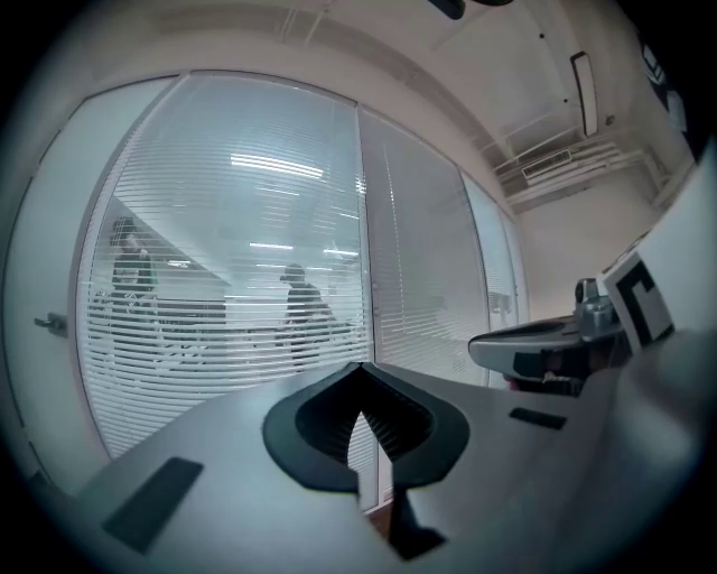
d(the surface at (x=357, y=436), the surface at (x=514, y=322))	199.3 cm.
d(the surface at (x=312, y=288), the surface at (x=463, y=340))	90.4 cm.
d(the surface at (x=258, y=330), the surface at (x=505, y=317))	190.5 cm.
